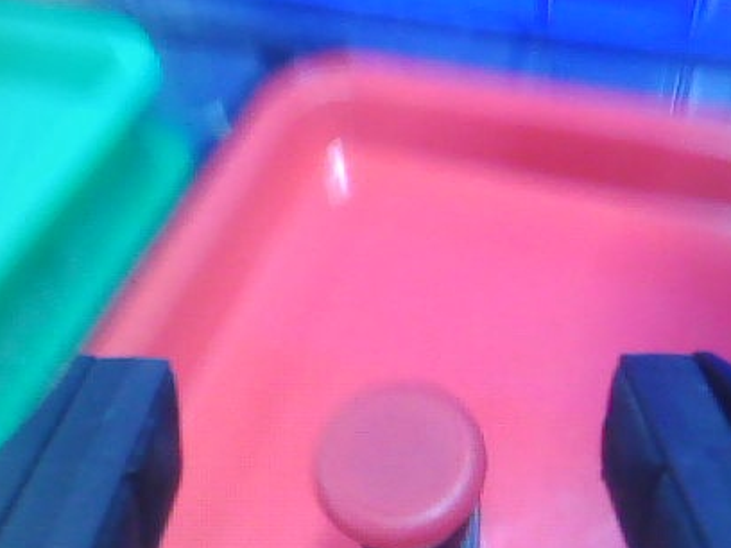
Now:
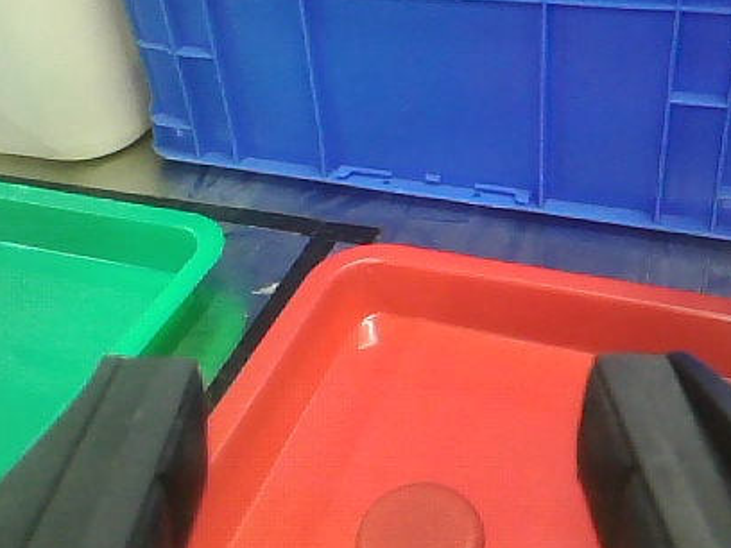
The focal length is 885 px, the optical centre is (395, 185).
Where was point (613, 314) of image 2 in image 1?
[642, 146]
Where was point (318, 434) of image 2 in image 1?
[276, 296]
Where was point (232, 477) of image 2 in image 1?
[166, 354]
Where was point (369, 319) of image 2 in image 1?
[339, 155]
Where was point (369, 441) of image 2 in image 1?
[339, 304]
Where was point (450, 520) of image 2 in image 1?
[440, 436]
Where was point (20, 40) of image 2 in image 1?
out of view
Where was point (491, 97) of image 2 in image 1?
out of view
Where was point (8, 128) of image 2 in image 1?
out of view
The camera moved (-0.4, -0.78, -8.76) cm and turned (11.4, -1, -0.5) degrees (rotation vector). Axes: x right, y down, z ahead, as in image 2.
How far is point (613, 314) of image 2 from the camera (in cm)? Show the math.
Same point in image 1: (642, 146)
Lens distortion: small
Corrected for the turn = (642, 146) rotated by (-11.4, 1, 0.5) degrees = (661, 326)
Shift in x = 661 − 613 = 48 px
Pixels from centre = 661 − 395 = 266 px
Depth = (focal length × move right − pixels from centre × move ahead) / shift = (885 × (-0.4) − 266 × (-8.76)) / 48 = (-354 − (-2330.16)) / 48 = 1976.16 / 48 = 41.2 cm
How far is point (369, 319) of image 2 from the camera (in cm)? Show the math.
Same point in image 1: (339, 155)
Lens distortion: small
Corrected for the turn = (339, 155) rotated by (-11.4, 1, 0.5) degrees = (353, 332)
Shift in x = 353 − 369 = -16 px
Pixels from centre = 353 − 395 = -42 px
Depth = (focal length × move right − pixels from centre × move ahead) / shift = (885 × (-0.4) − (-42) × (-8.76)) / (-16) = (-354 − 367.92) / (-16) = -721.92 / (-16) = 45.1 cm
